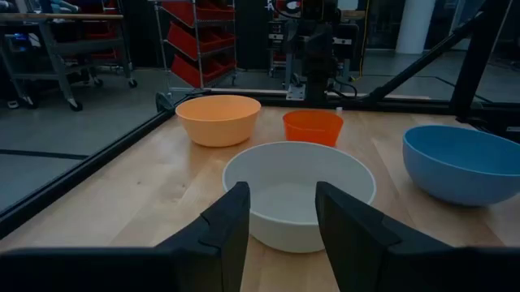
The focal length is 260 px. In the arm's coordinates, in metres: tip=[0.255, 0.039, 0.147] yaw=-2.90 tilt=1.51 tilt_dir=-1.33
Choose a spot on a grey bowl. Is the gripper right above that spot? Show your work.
Grey bowl: pixel (298, 193)
Where the gripper would land: below the image
Gap right in the image ≈ 0.040 m
Gap up in the image ≈ 0.216 m
Image right, in the arm's axes = (cos(yaw), sin(yaw)) = (cos(-2.90), sin(-2.90)) = (-0.971, -0.239)
Image up, in the arm's axes = (-sin(yaw), cos(yaw)) = (0.239, -0.971)
Move = gap right × image right + gap up × image up = 0.040 × (-0.971, -0.239) + 0.216 × (0.239, -0.971) = (0.013, -0.219) m
Goal = tip + move = (0.255, 0.039) + (0.013, -0.219) = (0.268, -0.180) m
Length of the move = √(0.013² + (-0.219)²) = 0.219 m
Lined up (within 0.02 m)? 0.219 ≥ 0.02, so no
